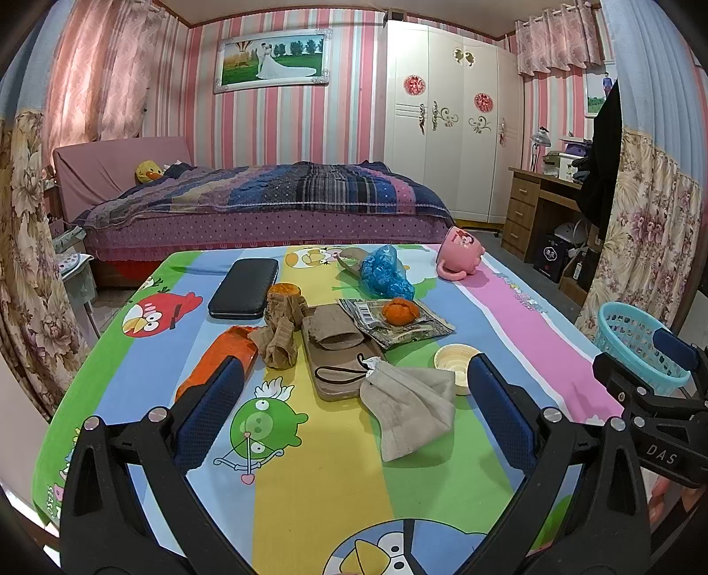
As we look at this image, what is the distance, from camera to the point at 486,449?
177 millimetres

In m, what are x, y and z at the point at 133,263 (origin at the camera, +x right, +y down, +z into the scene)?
(-1.201, -0.096, 1.132)

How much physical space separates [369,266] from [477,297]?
17.8 centimetres

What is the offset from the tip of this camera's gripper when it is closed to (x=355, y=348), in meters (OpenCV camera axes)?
(0.002, 0.038, 0.159)

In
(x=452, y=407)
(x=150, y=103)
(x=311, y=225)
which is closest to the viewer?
(x=452, y=407)

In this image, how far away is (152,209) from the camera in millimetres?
1047

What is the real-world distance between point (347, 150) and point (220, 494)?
313.9 cm

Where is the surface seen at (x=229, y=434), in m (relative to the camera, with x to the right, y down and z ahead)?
(-0.104, 0.128, 0.186)

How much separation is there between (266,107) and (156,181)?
1506mm

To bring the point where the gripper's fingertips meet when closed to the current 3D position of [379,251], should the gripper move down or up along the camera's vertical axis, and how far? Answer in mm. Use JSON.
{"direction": "up", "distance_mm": 78}

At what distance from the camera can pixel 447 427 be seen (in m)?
0.177

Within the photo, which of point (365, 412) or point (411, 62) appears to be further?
point (411, 62)

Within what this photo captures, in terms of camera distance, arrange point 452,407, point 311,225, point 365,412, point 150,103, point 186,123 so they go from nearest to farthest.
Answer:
point 452,407, point 365,412, point 311,225, point 150,103, point 186,123

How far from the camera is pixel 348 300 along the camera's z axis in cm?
33.6

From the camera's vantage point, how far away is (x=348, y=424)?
0.682 ft

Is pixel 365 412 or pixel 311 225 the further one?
pixel 311 225

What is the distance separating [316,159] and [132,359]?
9.784ft

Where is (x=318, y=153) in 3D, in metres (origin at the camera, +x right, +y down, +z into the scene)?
(-0.392, -1.425, 2.806)

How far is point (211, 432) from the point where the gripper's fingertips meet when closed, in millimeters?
77

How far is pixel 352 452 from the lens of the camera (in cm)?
18.3

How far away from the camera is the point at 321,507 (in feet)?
0.457

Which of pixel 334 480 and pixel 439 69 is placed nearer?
pixel 334 480

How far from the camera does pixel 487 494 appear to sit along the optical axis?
5.51 inches

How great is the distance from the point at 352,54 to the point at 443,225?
2570mm

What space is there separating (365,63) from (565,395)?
10.957ft

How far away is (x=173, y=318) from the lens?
318mm

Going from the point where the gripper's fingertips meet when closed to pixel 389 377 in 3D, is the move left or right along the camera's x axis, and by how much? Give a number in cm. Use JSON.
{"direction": "right", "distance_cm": 2.9}
